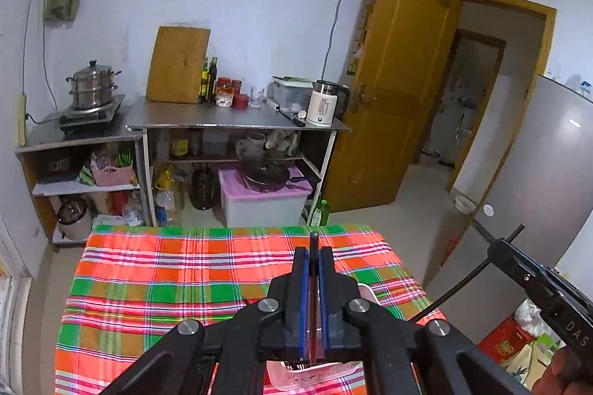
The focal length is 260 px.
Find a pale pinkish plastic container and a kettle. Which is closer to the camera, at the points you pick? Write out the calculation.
Pale pinkish plastic container: at (284, 377), depth ~ 27.6 cm
Kettle: at (326, 93), depth ~ 130.4 cm
Depths: 27.6 < 130.4
Closer: pale pinkish plastic container
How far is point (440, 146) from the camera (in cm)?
365.7
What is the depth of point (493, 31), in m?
2.030
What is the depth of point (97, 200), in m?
1.123
